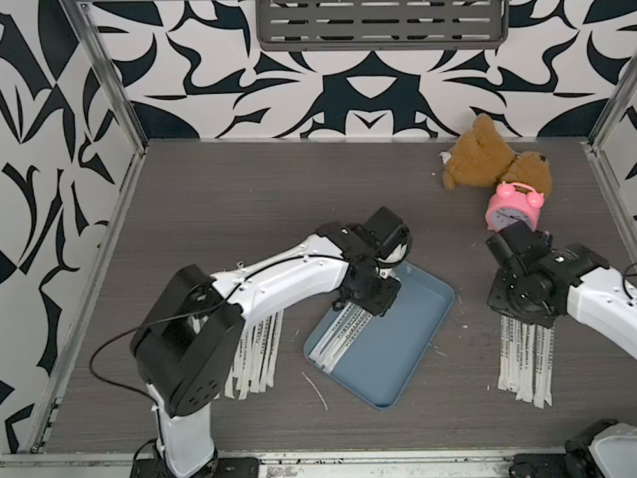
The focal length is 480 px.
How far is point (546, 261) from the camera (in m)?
0.607
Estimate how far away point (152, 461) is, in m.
0.766
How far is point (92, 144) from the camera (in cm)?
106.1
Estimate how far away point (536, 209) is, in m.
0.983
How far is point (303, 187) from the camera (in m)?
1.128
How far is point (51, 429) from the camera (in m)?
0.818
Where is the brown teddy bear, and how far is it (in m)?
(482, 156), 1.076 m
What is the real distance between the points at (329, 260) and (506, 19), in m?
0.618
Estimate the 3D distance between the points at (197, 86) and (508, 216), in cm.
76.7
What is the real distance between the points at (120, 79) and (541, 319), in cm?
102.0
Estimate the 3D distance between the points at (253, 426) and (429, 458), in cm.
29.6
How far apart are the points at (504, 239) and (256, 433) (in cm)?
52.3
